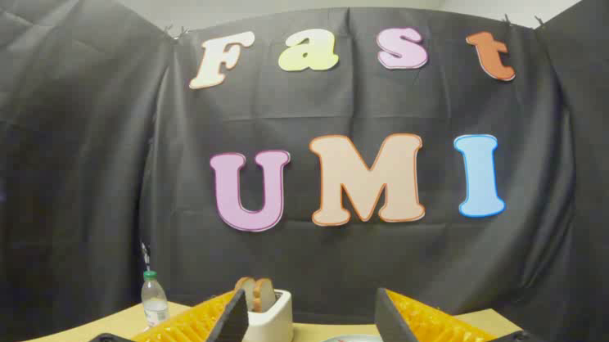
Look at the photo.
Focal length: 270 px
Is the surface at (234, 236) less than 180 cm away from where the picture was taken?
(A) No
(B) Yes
B
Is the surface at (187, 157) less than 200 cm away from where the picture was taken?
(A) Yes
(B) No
A
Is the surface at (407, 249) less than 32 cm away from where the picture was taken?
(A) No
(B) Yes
A
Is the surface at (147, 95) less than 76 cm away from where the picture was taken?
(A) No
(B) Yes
A
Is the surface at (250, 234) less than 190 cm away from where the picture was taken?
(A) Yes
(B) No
A
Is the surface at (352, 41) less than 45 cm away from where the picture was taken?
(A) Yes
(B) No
B
